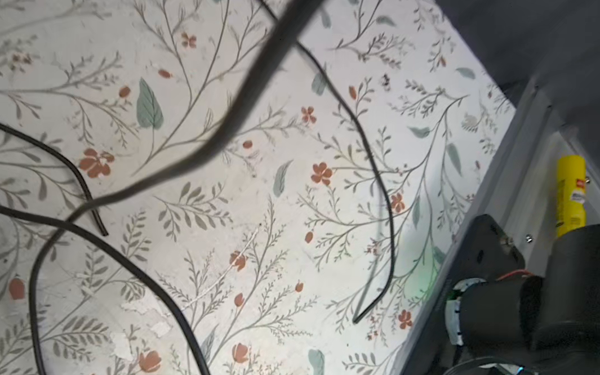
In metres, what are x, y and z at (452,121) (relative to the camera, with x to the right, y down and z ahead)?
(0.149, -0.058, 0.410)

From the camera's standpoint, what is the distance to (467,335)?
0.302 m

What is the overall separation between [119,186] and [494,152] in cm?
37.6

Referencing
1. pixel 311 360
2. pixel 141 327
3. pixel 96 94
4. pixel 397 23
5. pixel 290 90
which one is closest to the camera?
pixel 141 327

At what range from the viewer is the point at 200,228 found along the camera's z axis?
24.4 cm

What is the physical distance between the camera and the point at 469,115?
0.426 m

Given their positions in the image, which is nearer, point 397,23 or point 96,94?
point 96,94

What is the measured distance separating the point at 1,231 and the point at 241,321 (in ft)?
0.477

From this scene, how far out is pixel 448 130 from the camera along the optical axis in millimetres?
402

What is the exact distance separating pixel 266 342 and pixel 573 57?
45.7 centimetres

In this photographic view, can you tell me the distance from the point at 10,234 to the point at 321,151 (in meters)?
0.218

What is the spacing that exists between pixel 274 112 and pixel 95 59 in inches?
5.00

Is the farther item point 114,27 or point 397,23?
point 397,23

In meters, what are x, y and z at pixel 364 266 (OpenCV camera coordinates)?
(0.050, 0.060, 0.303)

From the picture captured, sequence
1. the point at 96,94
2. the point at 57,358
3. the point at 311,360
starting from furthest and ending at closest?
1. the point at 311,360
2. the point at 96,94
3. the point at 57,358

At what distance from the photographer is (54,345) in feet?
0.599

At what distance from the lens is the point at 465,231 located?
375 mm

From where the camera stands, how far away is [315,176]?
0.998 feet

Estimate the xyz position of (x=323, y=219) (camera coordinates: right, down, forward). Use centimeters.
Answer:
(1.7, 2.5, 29.6)

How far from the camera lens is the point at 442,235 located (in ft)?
1.175

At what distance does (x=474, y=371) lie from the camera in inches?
12.56

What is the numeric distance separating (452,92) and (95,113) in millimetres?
341

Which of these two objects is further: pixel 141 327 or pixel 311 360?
pixel 311 360
